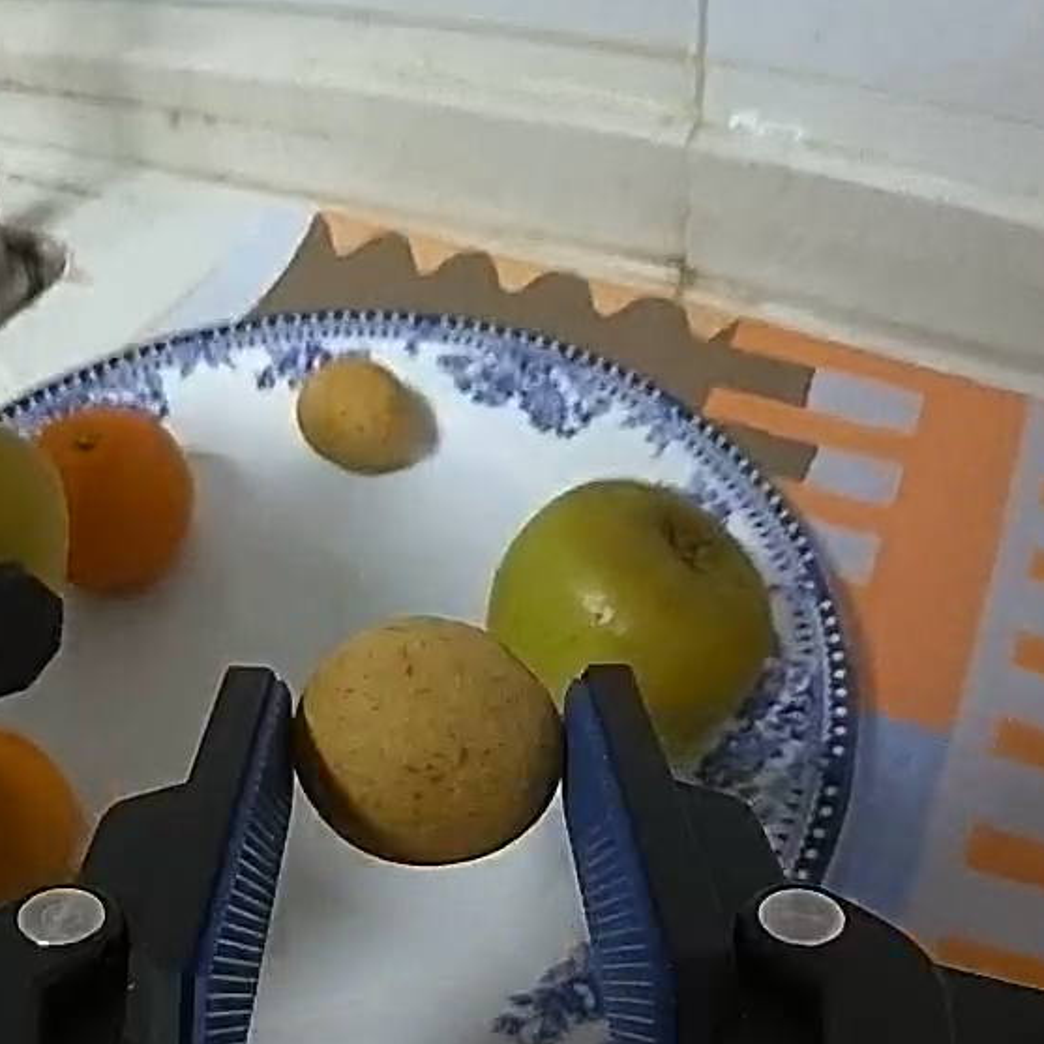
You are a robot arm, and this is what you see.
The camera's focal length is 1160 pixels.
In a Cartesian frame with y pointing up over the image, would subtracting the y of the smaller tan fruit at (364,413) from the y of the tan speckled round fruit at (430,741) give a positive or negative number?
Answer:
negative
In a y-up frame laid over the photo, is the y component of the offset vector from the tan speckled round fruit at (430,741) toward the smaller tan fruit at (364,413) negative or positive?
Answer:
positive
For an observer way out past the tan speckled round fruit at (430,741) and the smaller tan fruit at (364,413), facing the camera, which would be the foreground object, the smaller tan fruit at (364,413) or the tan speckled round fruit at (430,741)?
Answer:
the smaller tan fruit
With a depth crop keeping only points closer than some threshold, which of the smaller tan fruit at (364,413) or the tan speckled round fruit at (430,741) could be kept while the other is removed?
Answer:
the tan speckled round fruit
